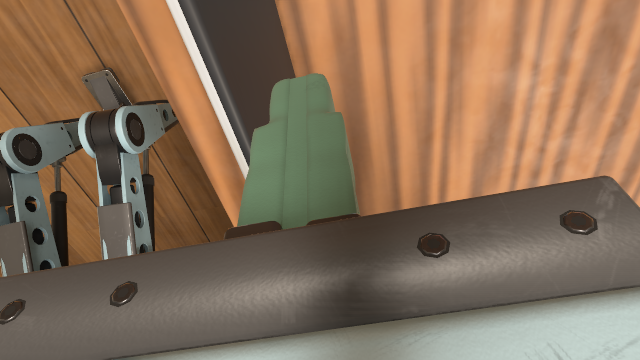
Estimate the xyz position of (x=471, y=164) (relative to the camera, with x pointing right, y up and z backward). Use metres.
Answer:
(0.179, 0.018, -0.472)

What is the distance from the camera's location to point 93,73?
1.13 m

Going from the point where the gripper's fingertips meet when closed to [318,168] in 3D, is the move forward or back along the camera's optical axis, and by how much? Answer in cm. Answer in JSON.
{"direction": "back", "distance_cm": 5.0}

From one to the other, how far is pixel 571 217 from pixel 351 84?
0.35 metres

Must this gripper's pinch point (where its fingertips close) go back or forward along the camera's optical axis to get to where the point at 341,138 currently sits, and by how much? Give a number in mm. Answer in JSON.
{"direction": "back", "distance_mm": 41}

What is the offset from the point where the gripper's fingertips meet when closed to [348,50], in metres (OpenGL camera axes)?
(0.032, 0.092, -0.226)

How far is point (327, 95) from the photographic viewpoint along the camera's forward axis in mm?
130

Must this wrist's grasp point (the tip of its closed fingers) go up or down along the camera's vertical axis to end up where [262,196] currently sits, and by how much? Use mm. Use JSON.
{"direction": "down", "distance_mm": 34}

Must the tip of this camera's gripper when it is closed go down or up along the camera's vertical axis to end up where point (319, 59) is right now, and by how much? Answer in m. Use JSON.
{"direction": "up", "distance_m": 0.085}

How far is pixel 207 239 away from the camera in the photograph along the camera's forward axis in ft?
5.38

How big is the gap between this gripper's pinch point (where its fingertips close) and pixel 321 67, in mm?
249

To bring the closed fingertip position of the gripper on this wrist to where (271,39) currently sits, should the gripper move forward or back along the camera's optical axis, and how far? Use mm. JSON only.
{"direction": "forward", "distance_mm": 166}

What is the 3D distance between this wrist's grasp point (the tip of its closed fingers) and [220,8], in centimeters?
12.0

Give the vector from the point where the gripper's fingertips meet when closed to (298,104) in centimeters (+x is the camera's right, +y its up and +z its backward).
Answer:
(-0.1, -0.6, 2.2)

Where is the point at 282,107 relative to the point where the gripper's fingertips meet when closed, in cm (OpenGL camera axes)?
(-0.6, -0.7, 2.2)

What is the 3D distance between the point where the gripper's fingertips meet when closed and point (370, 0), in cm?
24.0

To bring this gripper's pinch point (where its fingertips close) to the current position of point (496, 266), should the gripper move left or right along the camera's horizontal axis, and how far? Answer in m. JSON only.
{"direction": "right", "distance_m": 0.030}

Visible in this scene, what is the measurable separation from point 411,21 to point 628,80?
240mm

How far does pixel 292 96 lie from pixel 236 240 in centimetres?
7.4

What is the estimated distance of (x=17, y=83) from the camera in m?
1.17
